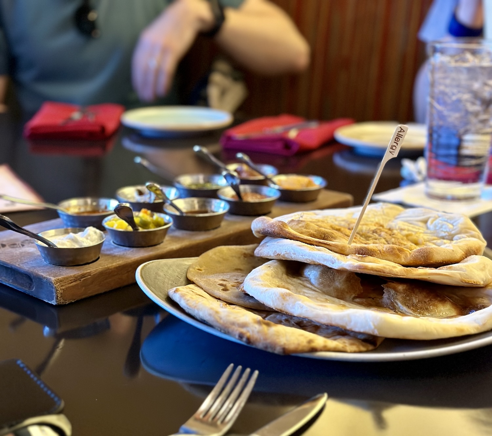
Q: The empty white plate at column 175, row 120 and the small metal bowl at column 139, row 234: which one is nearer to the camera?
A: The small metal bowl
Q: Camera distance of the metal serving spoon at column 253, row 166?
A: 100 centimetres
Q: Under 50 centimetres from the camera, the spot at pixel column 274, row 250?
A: No
